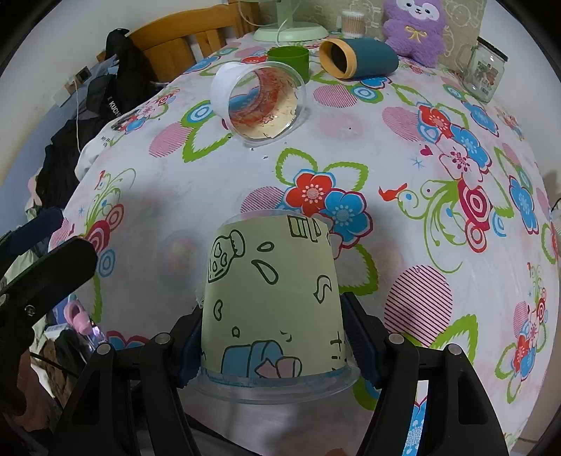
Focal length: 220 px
[request] What does the pale green cartoon-printed sleeve at (273, 297) measure across? Reply in plain English.
[reply] I'd put it at 5.2 cm.
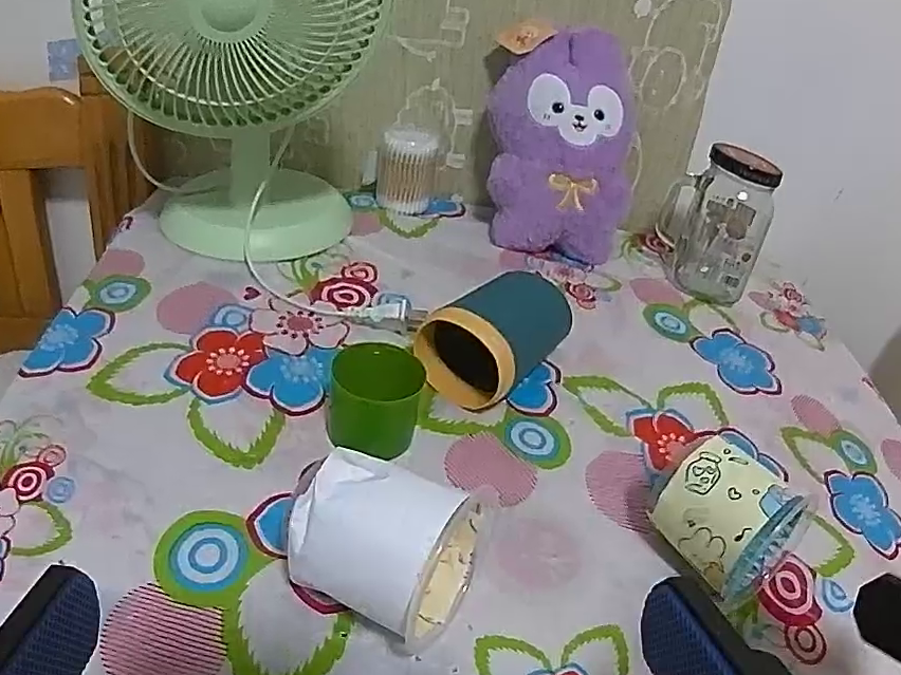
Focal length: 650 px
[request] What does the white cup at (379, 546) measure across? Reply in plain English.
[reply] I'd put it at 6.3 cm.
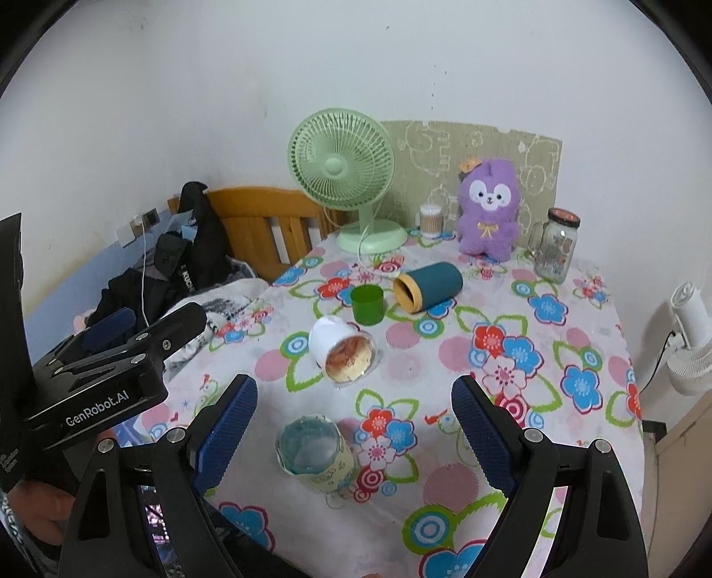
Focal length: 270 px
[request] What does the toppled teal cylinder measure across? Reply in plain English.
[reply] I'd put it at 6.7 cm.
